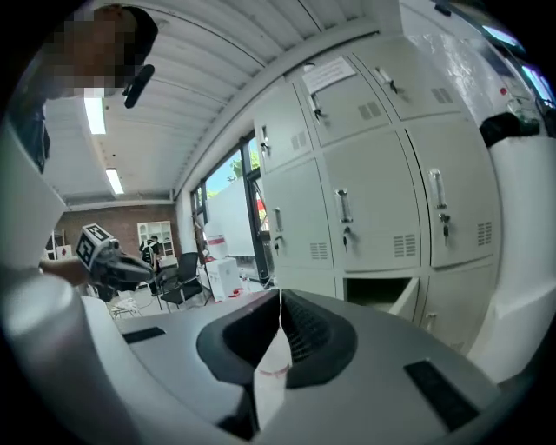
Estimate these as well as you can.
The camera's distance to the spot at [246, 276] is greater than its distance to the spot at [337, 248] by 161.7 centimeters.
Relative to the camera, the spot at [250, 215] sits at a depth of 192.6 centimeters.
The distance from the spot at [165, 169] to the spot at [337, 248] is 423.2 centimeters.
The estimated distance from the spot at [246, 276] to the spot at [264, 155] is 197.8 centimeters.
The spot at [278, 105] is at a depth of 56.0 centimeters.
In this image, the depth of the spot at [264, 155] is roughly 64.7 centimeters.
The distance between the lens and the spot at [373, 182] is 37.1 centimeters.
In camera coordinates, the spot at [165, 169] has a depth of 266.1 centimeters.
